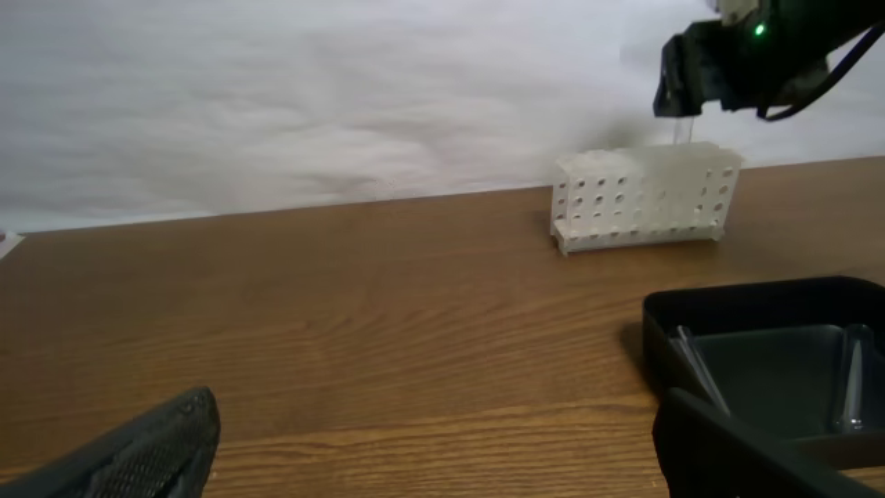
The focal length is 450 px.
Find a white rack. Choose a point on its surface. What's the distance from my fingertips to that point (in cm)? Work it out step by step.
Where the fingertips would meet: pixel (433, 416), depth ≈ 9.6 cm
White rack: pixel (643, 194), depth ≈ 45.7 cm
Ahead = object depth − fingertip depth = 45.7 − 9.6 = 36.1 cm
Right of the fingertips ≈ 21.6 cm
Down from the fingertips ≈ -9.3 cm
Straight-line distance = √(ahead² + right² + down²) = √(36.1² + 21.6² + (-9.3)²) = 43.1 cm
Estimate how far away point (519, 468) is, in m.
0.270
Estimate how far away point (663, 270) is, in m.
0.444
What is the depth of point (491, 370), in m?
0.342
